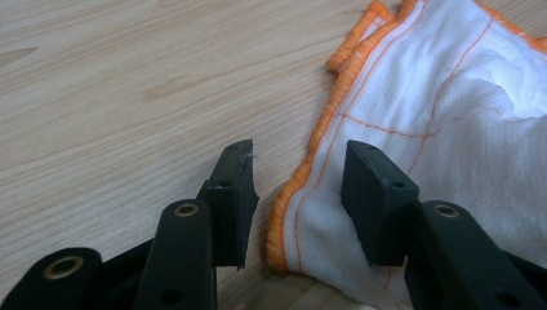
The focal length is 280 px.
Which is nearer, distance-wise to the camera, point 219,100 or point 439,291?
point 439,291

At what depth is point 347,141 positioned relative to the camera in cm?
9.5

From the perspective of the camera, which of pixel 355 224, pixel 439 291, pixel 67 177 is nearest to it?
pixel 439 291

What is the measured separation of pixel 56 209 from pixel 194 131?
0.059 meters

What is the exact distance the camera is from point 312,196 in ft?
0.308

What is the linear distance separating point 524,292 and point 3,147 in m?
0.167

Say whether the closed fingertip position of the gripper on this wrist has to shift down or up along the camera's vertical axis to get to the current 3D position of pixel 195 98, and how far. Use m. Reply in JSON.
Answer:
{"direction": "up", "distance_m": 0.033}

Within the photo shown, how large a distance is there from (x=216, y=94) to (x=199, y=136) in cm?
2.3

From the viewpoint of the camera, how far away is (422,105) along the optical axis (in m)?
0.113

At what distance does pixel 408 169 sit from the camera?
0.328 ft

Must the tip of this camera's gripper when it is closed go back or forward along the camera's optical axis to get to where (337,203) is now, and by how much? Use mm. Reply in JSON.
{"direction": "back", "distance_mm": 20}

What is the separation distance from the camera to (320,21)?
0.511 feet

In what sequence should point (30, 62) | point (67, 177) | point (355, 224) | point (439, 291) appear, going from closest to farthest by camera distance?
point (439, 291) < point (355, 224) < point (67, 177) < point (30, 62)

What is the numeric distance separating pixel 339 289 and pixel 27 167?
0.419 ft

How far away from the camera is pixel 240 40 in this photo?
146 mm

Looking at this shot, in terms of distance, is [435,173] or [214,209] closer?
[214,209]

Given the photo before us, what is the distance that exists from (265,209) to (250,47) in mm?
86

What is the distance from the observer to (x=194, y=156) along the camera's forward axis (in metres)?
0.116

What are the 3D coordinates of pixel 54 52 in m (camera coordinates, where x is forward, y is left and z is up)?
(0.136, 0.107, 0.050)

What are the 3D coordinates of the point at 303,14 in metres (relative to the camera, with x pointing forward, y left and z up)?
(0.157, -0.017, 0.079)

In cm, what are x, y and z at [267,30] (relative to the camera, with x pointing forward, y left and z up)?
(15.0, 0.3, 6.7)

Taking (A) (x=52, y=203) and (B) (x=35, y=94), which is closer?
(A) (x=52, y=203)

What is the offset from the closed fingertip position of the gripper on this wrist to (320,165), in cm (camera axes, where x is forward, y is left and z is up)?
(-0.5, -0.8, 0.3)

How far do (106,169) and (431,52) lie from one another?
158 millimetres

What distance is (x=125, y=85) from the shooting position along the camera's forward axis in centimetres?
13.0

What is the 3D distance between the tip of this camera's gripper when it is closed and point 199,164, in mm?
40

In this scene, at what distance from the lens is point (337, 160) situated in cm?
10.1
